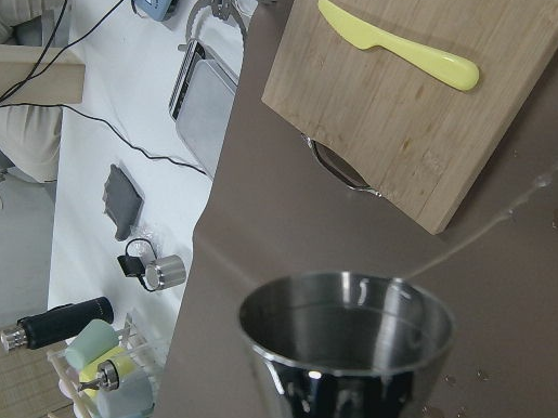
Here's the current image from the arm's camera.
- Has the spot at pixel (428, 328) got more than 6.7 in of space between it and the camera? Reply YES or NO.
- YES
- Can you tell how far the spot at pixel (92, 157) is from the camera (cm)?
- 114.8 cm
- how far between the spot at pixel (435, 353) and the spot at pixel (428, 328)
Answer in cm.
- 2.6 cm
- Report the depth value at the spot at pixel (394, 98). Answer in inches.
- 16.7 in
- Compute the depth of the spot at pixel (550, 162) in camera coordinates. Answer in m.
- 0.359 m
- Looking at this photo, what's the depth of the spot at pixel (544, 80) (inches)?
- 13.9 in
